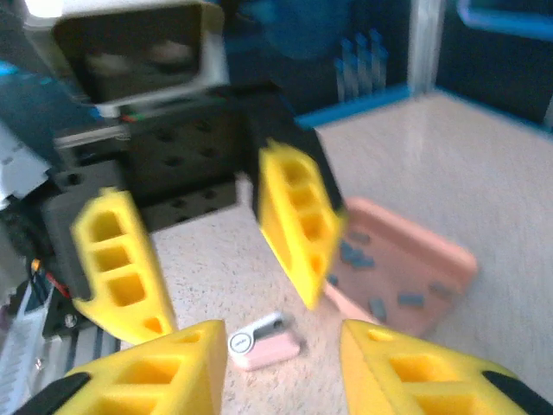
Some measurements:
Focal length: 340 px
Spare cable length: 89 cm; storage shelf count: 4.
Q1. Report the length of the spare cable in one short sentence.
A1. The spare cable is 89 cm long.

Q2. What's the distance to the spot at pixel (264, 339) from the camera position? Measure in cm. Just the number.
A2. 32.7

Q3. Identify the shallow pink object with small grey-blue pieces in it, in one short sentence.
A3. It is a pink tray.

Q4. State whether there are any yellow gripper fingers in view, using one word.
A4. Yes

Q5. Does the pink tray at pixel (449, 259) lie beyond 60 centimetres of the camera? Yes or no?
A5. No

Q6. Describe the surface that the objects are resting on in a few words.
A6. A pale, speckled tabletop.

